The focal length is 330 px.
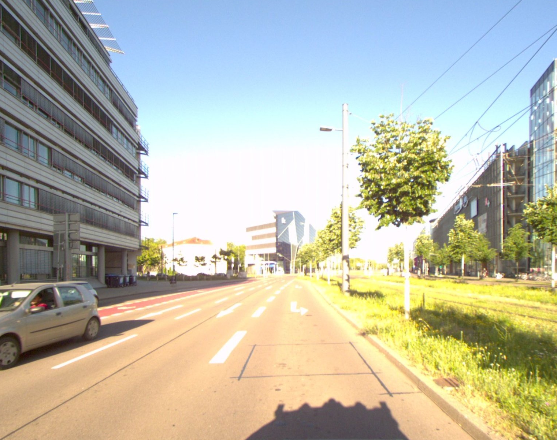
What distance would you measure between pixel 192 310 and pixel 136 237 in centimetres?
2982

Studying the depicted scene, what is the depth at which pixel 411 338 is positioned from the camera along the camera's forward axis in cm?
680

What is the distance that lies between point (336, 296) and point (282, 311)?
4.27 m

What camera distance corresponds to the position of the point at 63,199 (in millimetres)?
26014

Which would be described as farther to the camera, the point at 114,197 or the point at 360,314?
the point at 114,197

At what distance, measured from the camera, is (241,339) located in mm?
7951

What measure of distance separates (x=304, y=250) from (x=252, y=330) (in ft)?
150

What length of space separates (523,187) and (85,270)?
222ft

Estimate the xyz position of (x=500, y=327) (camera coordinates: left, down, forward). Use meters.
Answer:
(-5.88, 2.82, 8.30)

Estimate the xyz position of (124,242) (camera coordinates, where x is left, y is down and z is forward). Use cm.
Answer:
(1682, 264, 3710)

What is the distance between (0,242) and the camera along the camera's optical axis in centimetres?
2077

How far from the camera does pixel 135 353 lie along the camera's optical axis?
6965mm

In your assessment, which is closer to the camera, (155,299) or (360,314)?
(360,314)

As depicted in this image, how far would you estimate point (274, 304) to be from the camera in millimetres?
16088

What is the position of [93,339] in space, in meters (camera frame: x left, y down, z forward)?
(4.59, 2.97, 8.04)

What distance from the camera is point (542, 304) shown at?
610 inches

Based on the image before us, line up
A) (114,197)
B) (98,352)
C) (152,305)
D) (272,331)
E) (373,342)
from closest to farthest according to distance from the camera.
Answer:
(373,342), (98,352), (272,331), (152,305), (114,197)

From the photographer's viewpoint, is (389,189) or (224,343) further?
(389,189)

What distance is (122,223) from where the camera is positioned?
122 feet

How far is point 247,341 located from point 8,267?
67.3 feet

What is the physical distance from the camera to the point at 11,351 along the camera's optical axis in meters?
5.71

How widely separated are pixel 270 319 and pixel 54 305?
6289mm

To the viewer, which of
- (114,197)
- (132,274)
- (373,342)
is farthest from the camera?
(132,274)
